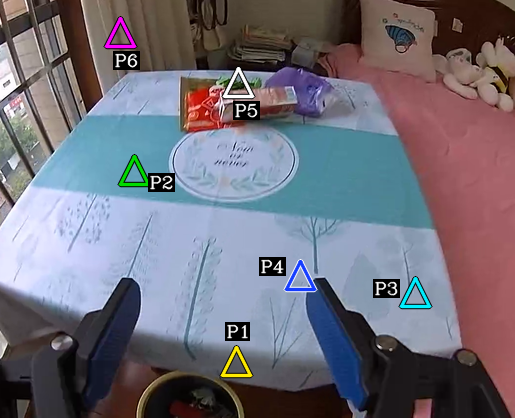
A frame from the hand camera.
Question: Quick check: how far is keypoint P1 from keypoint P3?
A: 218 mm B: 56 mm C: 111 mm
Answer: A

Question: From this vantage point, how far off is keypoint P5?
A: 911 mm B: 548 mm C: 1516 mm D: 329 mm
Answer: B

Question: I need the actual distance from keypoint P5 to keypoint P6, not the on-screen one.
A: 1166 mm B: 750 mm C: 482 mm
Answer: C

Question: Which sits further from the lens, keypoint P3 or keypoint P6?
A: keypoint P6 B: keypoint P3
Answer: A

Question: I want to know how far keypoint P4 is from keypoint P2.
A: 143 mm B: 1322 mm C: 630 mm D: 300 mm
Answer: D

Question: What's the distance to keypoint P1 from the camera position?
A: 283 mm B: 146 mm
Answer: A

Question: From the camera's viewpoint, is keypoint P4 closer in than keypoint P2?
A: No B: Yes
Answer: B

